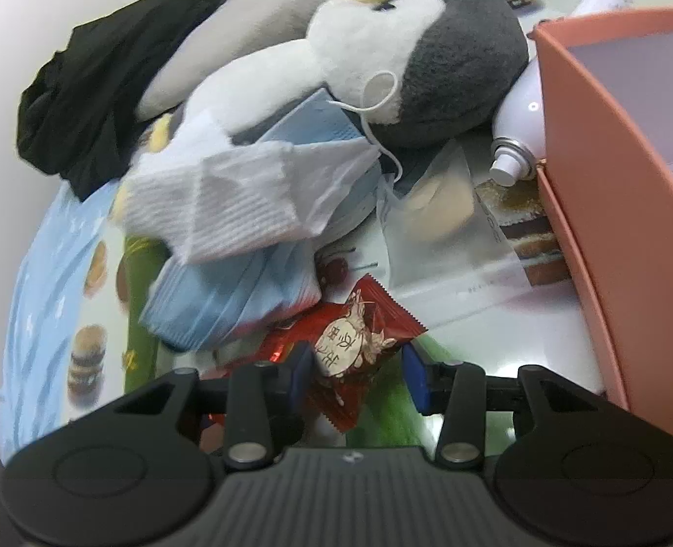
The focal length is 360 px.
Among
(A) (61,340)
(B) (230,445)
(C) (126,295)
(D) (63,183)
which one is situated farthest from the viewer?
(D) (63,183)

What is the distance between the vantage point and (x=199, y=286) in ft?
0.655

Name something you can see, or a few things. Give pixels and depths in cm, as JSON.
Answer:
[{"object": "box wall", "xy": [588, 212], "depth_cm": 12.5}, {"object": "red snack wrapper", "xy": [359, 345], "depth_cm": 13.9}]

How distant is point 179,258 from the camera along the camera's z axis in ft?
0.608

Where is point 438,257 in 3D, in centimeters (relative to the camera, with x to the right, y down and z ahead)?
(6.0, -0.9, 21.0)

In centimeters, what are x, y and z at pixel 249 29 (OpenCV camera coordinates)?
(-12.0, -31.8, 38.8)

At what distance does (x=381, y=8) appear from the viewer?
17.9 centimetres

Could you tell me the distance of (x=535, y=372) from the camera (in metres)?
0.084

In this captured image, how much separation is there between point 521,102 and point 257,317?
0.205m

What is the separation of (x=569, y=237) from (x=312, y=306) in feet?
0.510

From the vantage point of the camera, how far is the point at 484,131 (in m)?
0.215

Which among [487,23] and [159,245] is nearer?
[487,23]

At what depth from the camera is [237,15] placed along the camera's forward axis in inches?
17.47

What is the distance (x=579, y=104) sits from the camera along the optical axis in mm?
97

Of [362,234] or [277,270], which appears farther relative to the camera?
[362,234]

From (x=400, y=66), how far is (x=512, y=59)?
73mm

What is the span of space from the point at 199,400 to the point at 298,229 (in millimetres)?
127

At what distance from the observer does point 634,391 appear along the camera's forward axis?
102 mm
